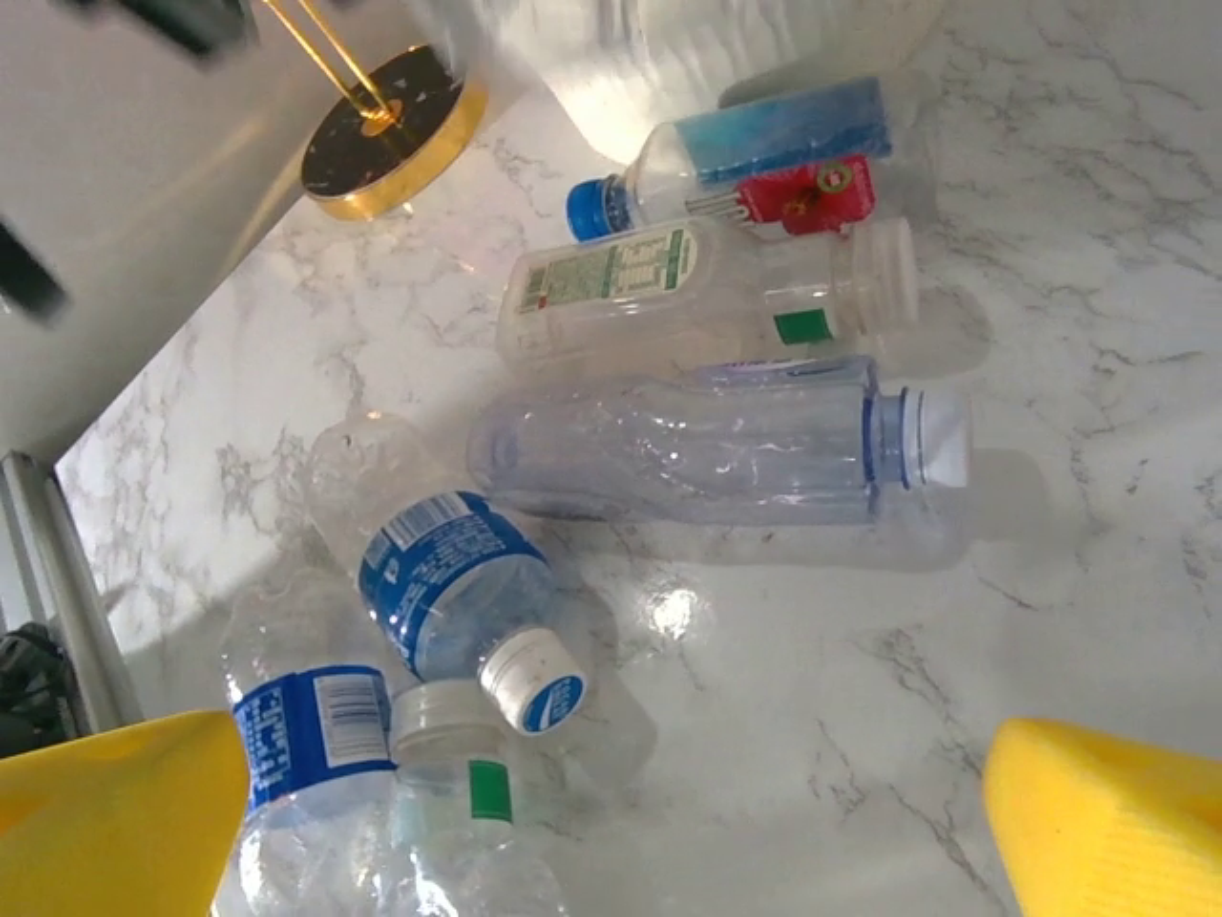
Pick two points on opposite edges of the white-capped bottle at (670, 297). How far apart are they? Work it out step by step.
Physical size ~ 16.1 cm
Edge pixels: (499, 322), (913, 262)
Size in pixels = sqrt((913 - 499)**2 + (322 - 262)**2) = 418 px
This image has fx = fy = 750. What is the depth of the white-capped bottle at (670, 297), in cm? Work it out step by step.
Depth = focal length * physical size / size in pixels = 750 * 16.1 / 418 = 28.9 cm
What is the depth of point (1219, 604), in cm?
20.9
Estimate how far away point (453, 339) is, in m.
0.416
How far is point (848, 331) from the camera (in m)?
0.269
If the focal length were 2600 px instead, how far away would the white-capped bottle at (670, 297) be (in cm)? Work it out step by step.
Depth = focal length * physical size / size in pixels = 2600 * 16.1 / 418 = 100.1 cm
